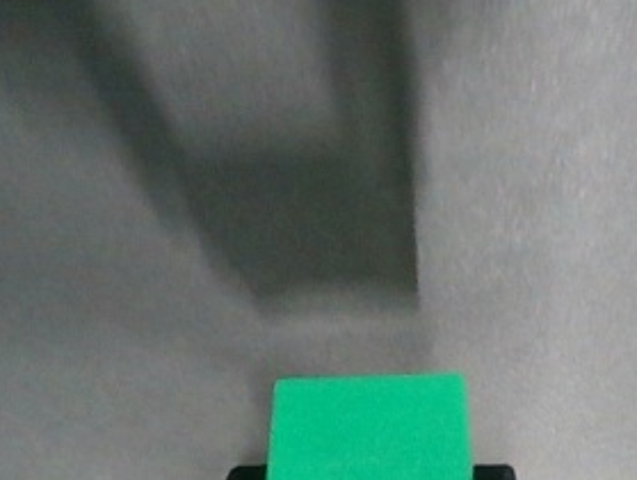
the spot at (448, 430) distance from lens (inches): 6.0
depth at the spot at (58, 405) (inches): 9.0
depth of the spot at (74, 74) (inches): 6.2
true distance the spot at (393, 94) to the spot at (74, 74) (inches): 2.2
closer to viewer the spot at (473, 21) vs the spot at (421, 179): spot at (473, 21)
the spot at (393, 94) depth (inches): 6.2
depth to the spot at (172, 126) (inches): 6.5
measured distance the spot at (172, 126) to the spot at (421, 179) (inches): 1.9
